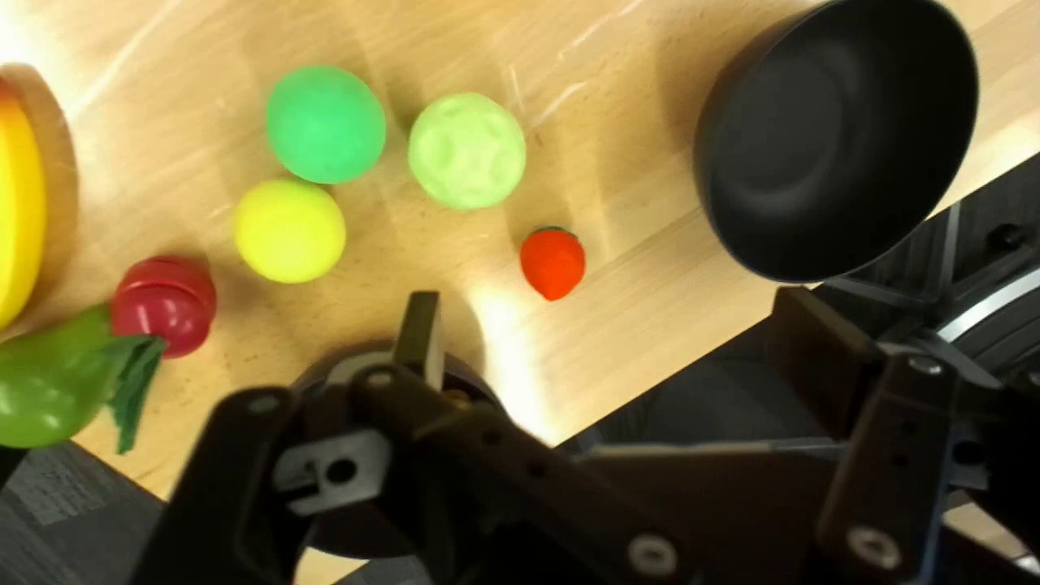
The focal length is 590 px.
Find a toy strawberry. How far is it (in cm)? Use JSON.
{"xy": [552, 264], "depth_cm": 37.4}
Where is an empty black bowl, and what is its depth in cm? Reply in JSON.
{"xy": [841, 138], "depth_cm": 39.6}
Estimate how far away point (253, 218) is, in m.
0.318
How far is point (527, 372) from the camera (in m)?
0.453
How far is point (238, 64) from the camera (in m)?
0.323
